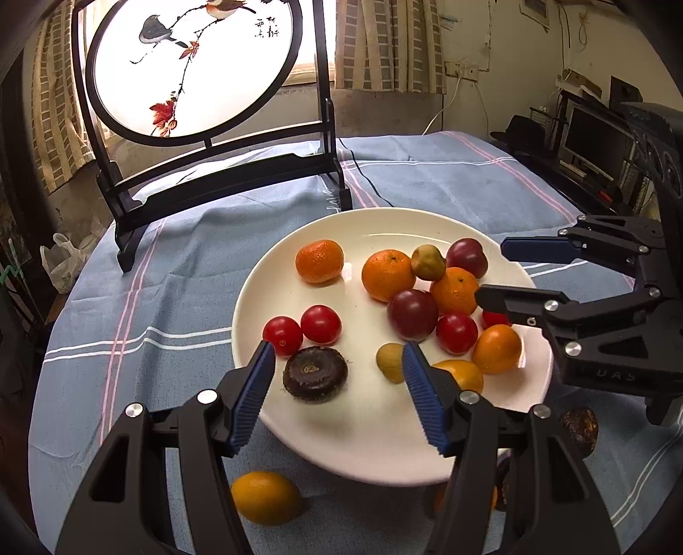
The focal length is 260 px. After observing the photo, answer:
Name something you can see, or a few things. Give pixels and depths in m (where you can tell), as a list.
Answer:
- white plate [342, 443]: 0.138 m
- round painted screen [191, 63]

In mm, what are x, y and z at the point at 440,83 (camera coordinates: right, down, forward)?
(379, -730, 708)

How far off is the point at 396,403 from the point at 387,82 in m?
0.924

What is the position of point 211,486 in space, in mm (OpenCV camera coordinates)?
(-29, 47, 41)

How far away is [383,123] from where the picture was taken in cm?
95.3

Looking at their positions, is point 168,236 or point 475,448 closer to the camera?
point 475,448

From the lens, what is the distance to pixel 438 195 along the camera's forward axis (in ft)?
1.194

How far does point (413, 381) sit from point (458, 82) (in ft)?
4.216

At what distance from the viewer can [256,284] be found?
21.1cm

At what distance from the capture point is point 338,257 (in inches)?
9.00

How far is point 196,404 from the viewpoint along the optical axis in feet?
0.223

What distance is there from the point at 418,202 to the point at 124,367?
41.5cm

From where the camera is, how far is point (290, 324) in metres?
0.179

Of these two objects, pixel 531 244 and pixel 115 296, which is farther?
pixel 115 296

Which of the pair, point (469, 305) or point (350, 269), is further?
point (350, 269)

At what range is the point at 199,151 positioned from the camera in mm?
292

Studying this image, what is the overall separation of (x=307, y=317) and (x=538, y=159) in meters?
1.188

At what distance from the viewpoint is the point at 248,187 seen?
13.84 inches
